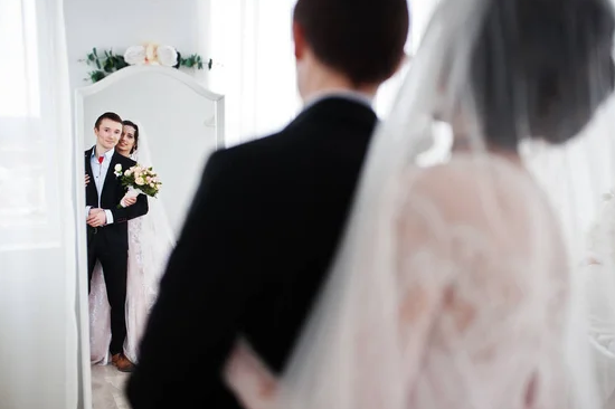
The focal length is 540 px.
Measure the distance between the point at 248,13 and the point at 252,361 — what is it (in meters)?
1.37

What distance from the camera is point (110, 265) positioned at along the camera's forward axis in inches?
66.0

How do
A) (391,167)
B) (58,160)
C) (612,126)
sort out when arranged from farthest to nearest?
1. (58,160)
2. (612,126)
3. (391,167)

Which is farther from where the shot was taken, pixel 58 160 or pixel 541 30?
pixel 58 160

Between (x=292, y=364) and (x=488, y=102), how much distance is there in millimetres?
366

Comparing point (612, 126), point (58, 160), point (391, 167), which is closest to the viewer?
point (391, 167)

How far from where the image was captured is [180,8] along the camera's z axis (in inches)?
69.1

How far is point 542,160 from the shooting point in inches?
25.7

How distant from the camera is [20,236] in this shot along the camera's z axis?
1593 millimetres

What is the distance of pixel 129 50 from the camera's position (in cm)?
166

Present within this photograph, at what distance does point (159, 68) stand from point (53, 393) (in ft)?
3.45

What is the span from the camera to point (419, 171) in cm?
55

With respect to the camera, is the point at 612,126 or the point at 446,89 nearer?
the point at 446,89

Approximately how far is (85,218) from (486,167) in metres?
1.37

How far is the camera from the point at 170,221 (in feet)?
5.66

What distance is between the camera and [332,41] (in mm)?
603

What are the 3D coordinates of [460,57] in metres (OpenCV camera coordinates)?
(0.17, -0.16, 0.60)

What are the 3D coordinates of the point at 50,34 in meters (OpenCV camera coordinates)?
(-0.75, -0.50, 1.58)

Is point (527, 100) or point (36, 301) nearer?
point (527, 100)

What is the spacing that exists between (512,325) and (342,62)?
345 mm

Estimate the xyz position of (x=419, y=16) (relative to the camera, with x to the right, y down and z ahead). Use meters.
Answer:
(0.34, -0.57, 1.64)

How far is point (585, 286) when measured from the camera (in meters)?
0.77

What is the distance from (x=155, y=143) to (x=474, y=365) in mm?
1336
